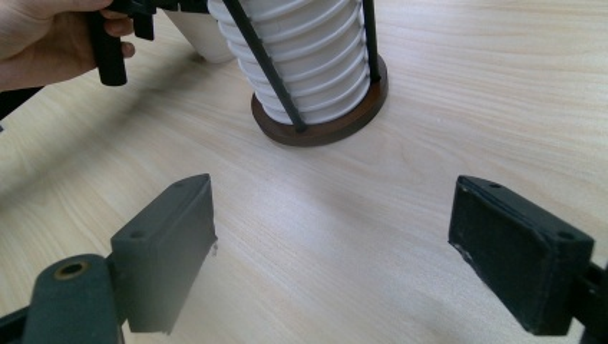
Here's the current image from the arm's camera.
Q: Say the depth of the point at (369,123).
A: 8.5 in
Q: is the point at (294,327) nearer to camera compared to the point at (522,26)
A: yes
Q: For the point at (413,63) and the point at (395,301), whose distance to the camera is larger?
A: the point at (413,63)
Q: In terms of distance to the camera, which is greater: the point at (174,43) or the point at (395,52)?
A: the point at (174,43)
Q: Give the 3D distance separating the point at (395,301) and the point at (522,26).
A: 8.6 in
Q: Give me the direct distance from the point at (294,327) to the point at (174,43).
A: 14.3 in
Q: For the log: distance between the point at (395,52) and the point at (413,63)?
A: 0.9 in
